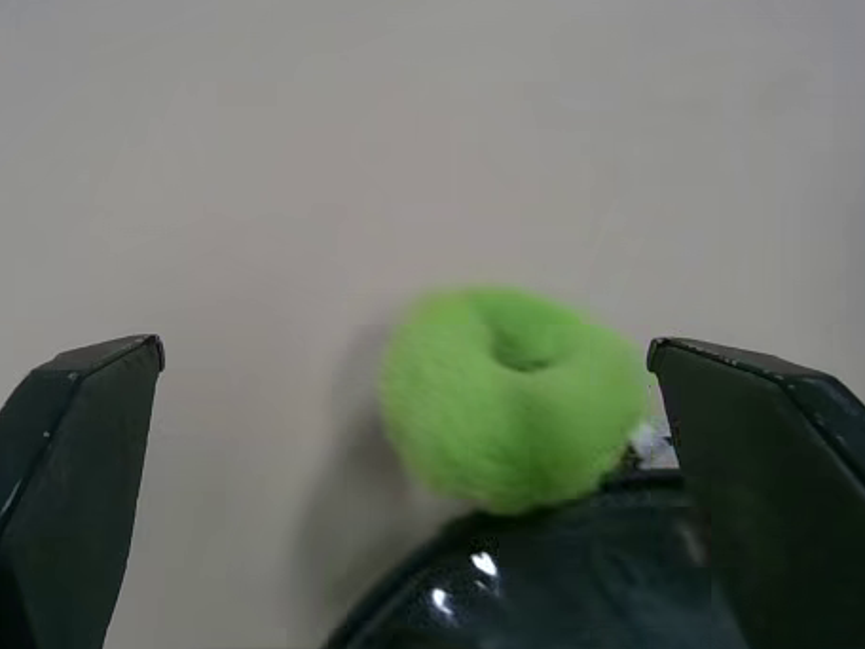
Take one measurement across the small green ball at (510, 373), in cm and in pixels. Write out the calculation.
Actual span: about 5.0 cm
Opposite edges: (491, 287), (542, 507)
Span in the image = sqrt((542 - 491)^2 + (507 - 287)^2) = 226 px
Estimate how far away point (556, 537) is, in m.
0.15
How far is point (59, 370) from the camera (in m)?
0.08
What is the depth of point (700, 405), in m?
0.09
